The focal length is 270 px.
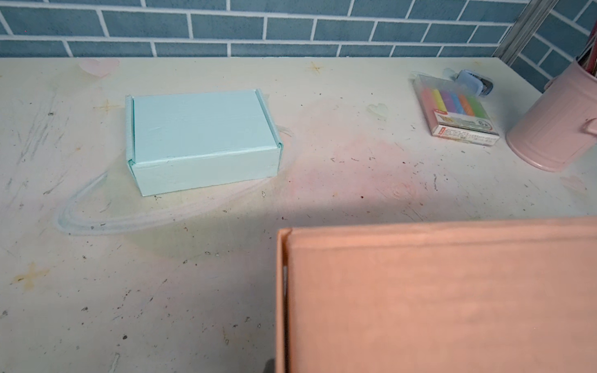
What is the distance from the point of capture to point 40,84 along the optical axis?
1.193 feet

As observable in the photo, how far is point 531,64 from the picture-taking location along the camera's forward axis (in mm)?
681

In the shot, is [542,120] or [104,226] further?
[542,120]

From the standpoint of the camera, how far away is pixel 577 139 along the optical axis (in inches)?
15.58

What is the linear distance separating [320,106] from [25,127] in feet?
1.239

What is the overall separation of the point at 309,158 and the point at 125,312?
25.1 centimetres

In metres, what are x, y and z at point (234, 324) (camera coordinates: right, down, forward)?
(-0.054, 0.109, 0.221)

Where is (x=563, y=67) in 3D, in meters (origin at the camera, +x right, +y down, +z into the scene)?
(0.550, -0.228, 0.625)

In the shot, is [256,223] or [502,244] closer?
[502,244]

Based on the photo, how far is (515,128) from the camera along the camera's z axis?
0.457 meters

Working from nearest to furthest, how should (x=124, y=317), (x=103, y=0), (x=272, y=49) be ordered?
1. (x=124, y=317)
2. (x=103, y=0)
3. (x=272, y=49)

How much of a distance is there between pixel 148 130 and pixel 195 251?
0.129 metres

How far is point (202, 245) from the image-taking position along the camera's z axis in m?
0.260

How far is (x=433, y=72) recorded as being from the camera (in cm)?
57.3

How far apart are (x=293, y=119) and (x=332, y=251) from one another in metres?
0.356

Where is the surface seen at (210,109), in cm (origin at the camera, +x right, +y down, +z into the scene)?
(-10.4, -8.2, 32.2)

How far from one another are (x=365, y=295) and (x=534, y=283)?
0.042 meters

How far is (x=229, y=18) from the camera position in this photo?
481 mm

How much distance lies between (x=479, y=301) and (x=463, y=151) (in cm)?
42.6

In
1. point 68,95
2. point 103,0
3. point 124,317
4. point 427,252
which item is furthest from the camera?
point 103,0

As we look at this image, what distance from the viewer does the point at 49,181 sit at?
27.6cm

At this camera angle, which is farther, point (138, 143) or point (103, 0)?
point (103, 0)

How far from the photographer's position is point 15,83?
0.357m
